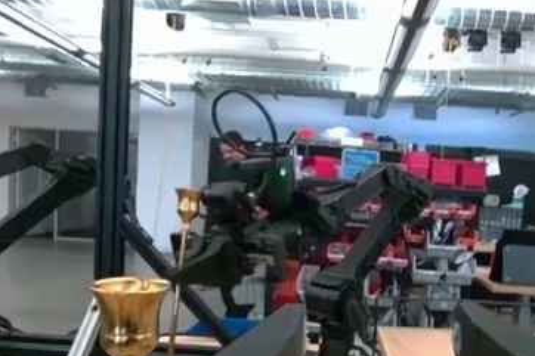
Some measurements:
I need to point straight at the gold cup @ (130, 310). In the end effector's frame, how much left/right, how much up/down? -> 9.4 centimetres left / 4.1 centimetres down
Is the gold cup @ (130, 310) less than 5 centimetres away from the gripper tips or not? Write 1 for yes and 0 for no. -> 0
